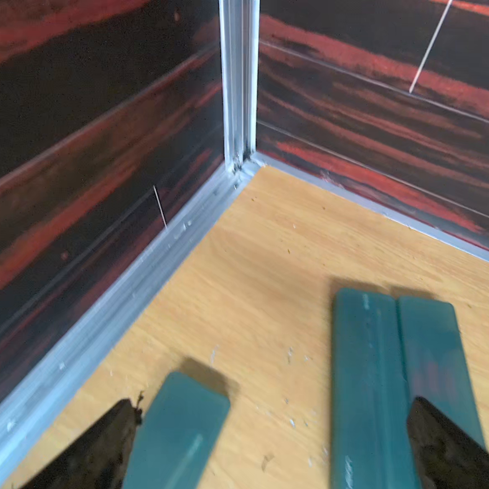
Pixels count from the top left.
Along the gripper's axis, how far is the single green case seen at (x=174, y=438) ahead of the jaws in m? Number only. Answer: 0.092
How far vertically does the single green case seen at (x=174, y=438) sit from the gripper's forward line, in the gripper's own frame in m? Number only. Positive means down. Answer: 0.163
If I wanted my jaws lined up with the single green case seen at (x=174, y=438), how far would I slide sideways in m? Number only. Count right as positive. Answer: -0.079
